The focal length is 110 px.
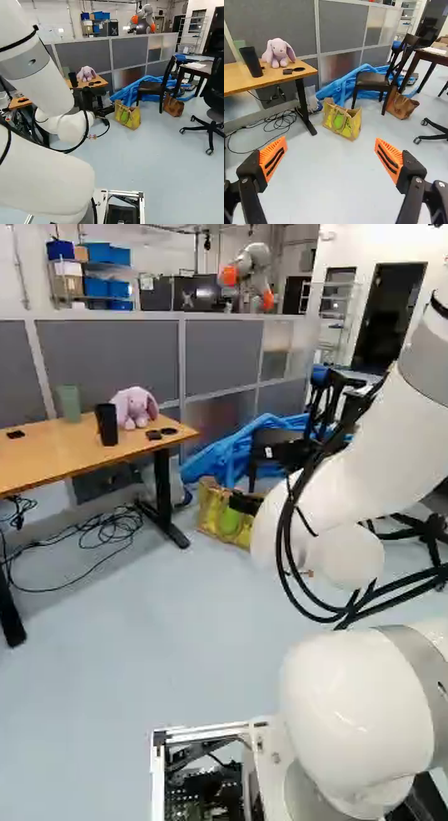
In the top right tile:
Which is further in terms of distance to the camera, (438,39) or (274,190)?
(438,39)

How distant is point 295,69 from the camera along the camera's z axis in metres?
0.861

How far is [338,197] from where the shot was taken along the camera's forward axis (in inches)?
31.95

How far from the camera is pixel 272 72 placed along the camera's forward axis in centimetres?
79.8

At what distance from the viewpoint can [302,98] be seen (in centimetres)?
113.0

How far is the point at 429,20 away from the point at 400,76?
5.978m

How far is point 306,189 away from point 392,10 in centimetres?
276.1

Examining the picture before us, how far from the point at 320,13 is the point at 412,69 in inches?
49.53

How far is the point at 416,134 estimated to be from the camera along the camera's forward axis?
1.353 meters

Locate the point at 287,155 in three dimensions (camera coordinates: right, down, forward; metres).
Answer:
(-0.471, 0.424, 1.046)

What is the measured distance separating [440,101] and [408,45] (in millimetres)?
1379

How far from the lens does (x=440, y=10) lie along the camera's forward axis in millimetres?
5008

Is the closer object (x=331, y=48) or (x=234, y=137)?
(x=234, y=137)

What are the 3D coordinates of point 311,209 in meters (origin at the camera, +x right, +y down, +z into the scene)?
(-0.169, 0.682, 0.741)

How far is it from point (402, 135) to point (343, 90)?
3.097 feet

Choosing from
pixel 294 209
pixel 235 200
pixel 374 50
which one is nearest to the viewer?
pixel 235 200

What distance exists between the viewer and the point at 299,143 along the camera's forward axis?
116.5cm

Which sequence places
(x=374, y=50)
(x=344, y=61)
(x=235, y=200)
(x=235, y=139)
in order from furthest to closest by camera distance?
1. (x=374, y=50)
2. (x=344, y=61)
3. (x=235, y=139)
4. (x=235, y=200)

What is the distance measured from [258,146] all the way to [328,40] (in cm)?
150.9

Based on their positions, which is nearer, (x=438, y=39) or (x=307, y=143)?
(x=307, y=143)

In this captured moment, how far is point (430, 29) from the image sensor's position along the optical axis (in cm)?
554.4

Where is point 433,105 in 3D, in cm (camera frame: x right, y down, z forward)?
(154.4, -10.4, 185.6)

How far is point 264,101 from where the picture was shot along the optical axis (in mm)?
1321
